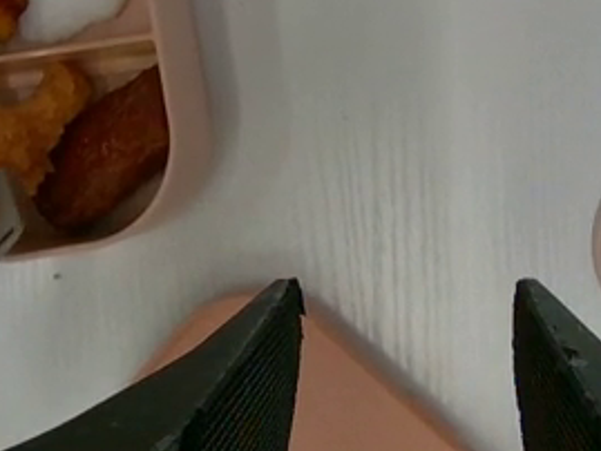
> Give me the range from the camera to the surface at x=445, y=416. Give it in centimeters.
32.5 cm
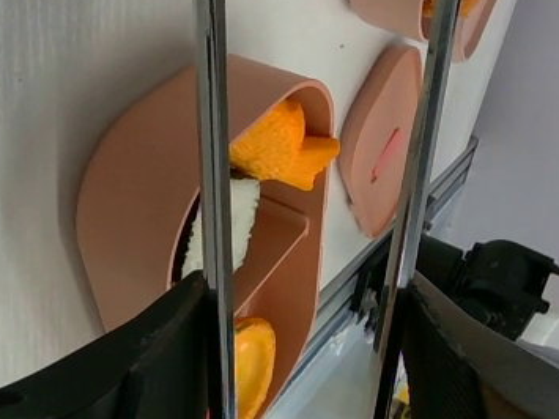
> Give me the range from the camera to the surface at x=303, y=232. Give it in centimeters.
27.9 cm
